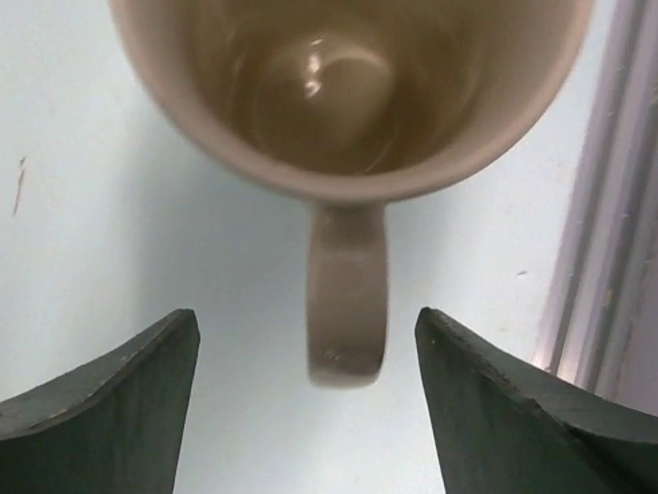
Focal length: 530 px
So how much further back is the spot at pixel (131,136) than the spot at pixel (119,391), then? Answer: 0.143 m
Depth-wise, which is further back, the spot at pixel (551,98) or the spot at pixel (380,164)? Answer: The spot at pixel (380,164)
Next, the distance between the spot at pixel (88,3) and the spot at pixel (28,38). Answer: 0.030 m
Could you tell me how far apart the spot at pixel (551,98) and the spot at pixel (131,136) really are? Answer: 0.185 m
